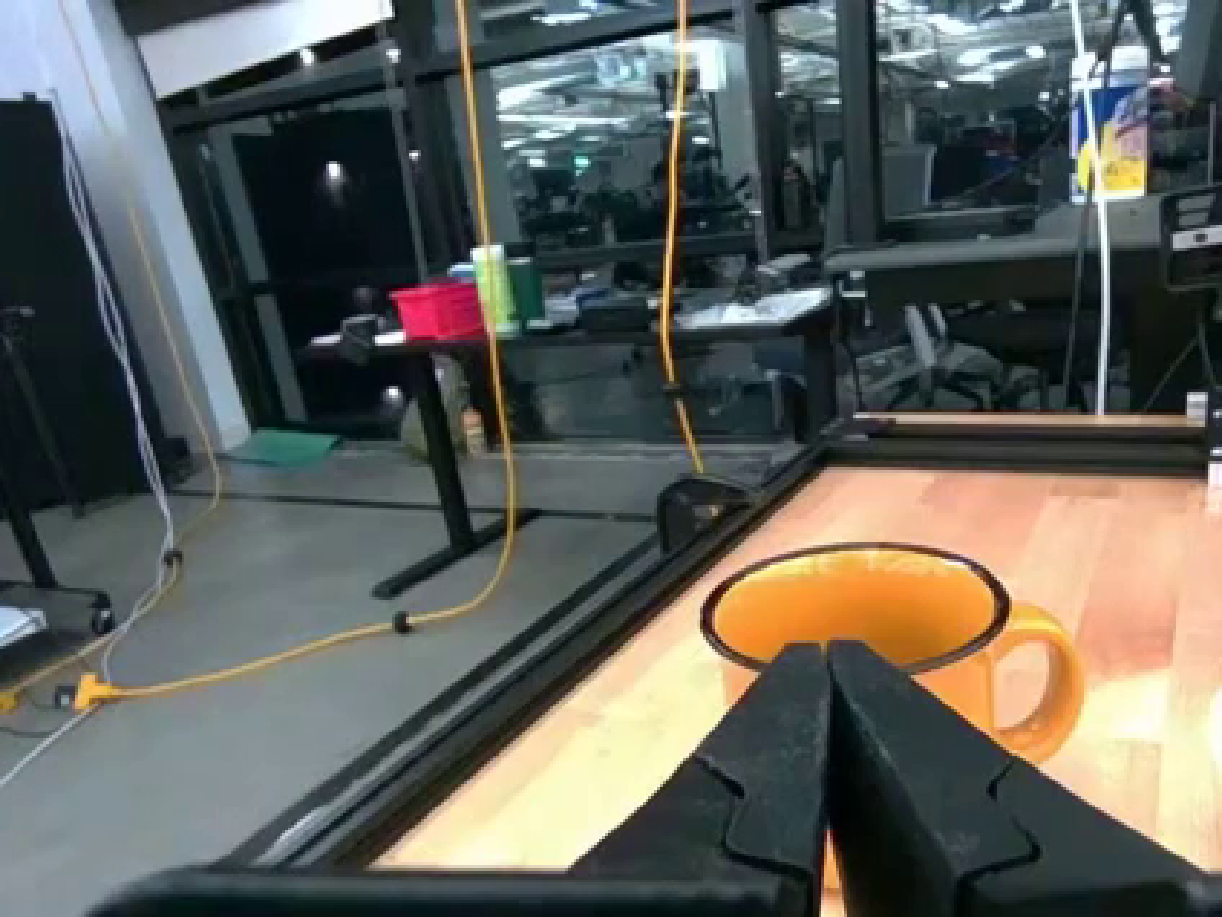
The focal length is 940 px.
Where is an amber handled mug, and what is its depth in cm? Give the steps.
Location: (909, 601)
Edges: (707, 601), (1081, 673)
Span in the image = √((1081 - 707)² + (673 - 601)²) = 381 px
Real span ≈ 14.7 cm
Depth = focal length · real span / span in the image = 940 · 14.7 / 381 = 36.3 cm
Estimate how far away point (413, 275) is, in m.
4.097
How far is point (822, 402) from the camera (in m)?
2.407
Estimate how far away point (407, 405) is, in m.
4.293
